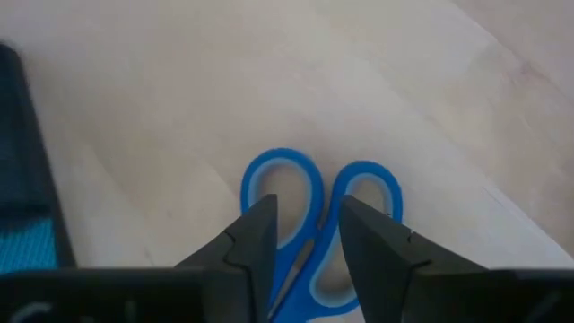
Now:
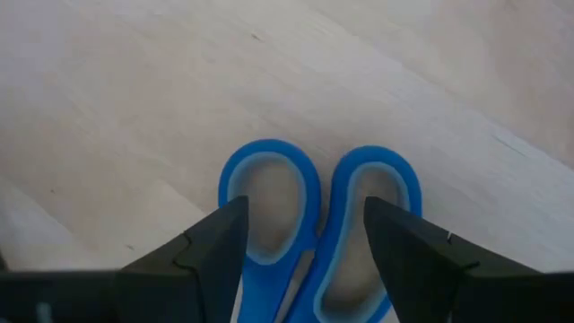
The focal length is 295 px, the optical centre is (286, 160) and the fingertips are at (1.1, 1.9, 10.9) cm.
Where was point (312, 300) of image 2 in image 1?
[308, 283]
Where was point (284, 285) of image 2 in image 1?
[286, 270]
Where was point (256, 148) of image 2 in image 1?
[277, 154]
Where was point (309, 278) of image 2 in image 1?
[307, 264]
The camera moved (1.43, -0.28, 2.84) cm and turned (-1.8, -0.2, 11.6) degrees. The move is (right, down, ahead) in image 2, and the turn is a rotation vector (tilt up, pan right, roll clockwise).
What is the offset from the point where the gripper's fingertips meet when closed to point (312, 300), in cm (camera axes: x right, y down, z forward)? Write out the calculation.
Match in image 1: (308, 283)
Lens distortion: small
Without the rotation = (308, 283) rotated by (1.8, 0.2, -11.6) degrees = (332, 265)
Parallax in y = 265 - 300 = -35 px
Pixels from centre = 265 - 160 = 105 px
Depth = (focal length × move down - pixels from centre × move ahead) / parallax = (295 × (-0.28) - 105 × 2.84) / (-35) = (-82.6 - 298.2) / (-35) = -380.8 / (-35) = 10.9 cm
Right of the camera = (x - centre x) × depth / focal length = (312 - 286) × 10.9 / 295 = 1.0 cm
Down from the camera = (y - centre y) × depth / focal length = (300 - 160) × 10.9 / 295 = 5.2 cm
Offset = (right, down, depth) - fingertips = (1.0, 5.2, 10.9) - (1.1, 1.9, 10.9) = (-0.1, 3.3, 0.0) cm
Between the fingers? no
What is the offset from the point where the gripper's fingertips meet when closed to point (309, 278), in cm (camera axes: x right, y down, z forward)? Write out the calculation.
Match in image 1: (307, 264)
Lens distortion: small
Without the rotation = (307, 264) rotated by (1.8, 0.2, -11.6) degrees = (327, 247)
Parallax in y = 247 - 278 = -31 px
Pixels from centre = 247 - 160 = 87 px
Depth = (focal length × move down - pixels from centre × move ahead) / parallax = (295 × (-0.28) - 87 × 2.84) / (-31) = (-82.6 - 247.08) / (-31) = -329.68 / (-31) = 10.6 cm
Right of the camera = (x - centre x) × depth / focal length = (309 - 286) × 10.6 / 295 = 0.8 cm
Down from the camera = (y - centre y) × depth / focal length = (278 - 160) × 10.6 / 295 = 4.2 cm
Offset = (right, down, depth) - fingertips = (0.8, 4.2, 10.6) - (1.1, 1.9, 10.9) = (-0.3, 2.3, -0.3) cm
Between the fingers? no
